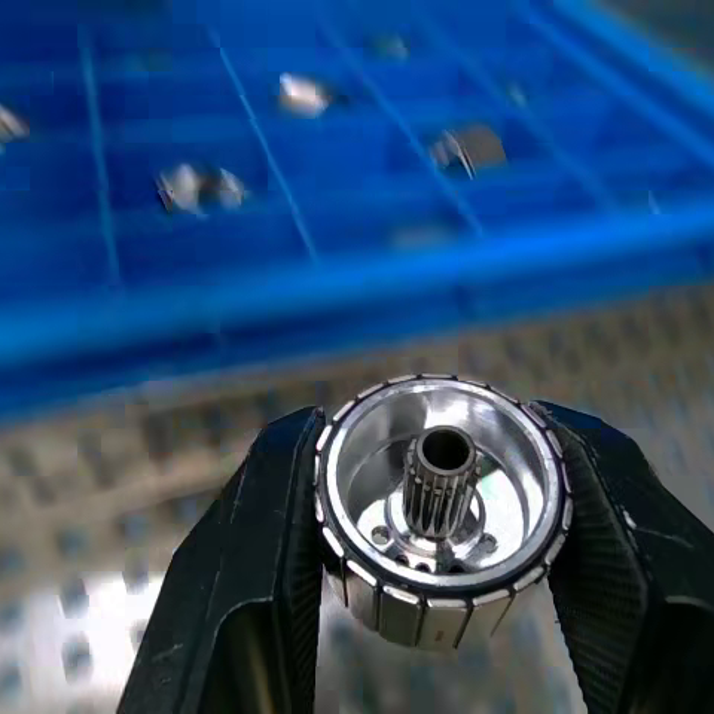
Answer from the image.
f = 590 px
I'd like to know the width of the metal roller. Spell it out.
Three centimetres

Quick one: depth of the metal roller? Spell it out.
Eight centimetres

